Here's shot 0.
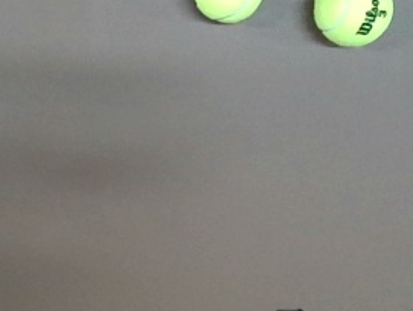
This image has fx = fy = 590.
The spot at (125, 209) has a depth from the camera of 61 cm.
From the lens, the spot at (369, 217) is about 62 cm away.
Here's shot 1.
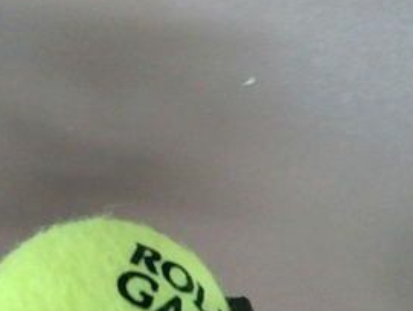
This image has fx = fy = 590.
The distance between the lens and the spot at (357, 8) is 32 cm.
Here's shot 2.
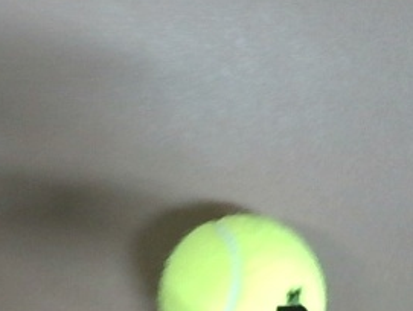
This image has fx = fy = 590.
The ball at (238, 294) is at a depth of 23 cm.
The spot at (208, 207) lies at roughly 28 cm from the camera.
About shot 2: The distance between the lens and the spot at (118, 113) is 27 cm.
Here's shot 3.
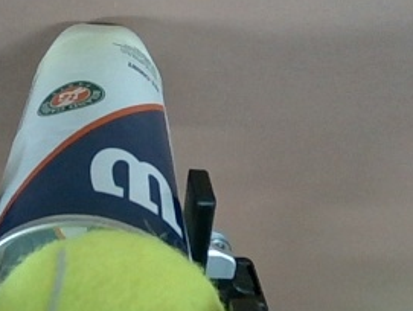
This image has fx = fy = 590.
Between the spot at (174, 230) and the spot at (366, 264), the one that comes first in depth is the spot at (174, 230).
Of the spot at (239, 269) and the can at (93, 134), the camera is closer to the can at (93, 134).
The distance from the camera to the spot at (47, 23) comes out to 34 cm.
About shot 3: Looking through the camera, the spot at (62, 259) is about 14 cm away.
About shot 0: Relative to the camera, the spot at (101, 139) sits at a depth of 60 cm.
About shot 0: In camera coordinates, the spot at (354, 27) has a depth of 52 cm.
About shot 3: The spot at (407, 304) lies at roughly 48 cm from the camera.
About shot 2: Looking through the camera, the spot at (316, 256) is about 29 cm away.
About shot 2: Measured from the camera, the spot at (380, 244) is 30 cm away.
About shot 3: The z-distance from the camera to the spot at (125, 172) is 19 cm.
